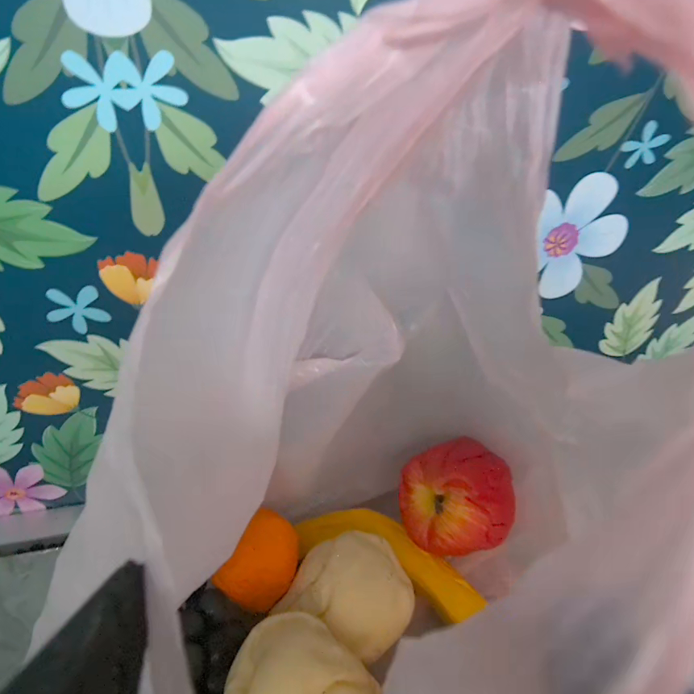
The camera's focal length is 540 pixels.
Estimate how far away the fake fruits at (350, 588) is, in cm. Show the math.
Physical span ≈ 6.4 cm
Opposite edges: (302, 562), (410, 621)
Span in the image = √((410 − 302)² + (621 − 562)²) = 123 px
Depth = focal length × physical span / span in the image = 540 × 6.4 / 123 = 28.1 cm
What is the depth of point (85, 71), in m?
0.23
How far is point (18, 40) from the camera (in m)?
0.22
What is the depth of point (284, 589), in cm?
29.6
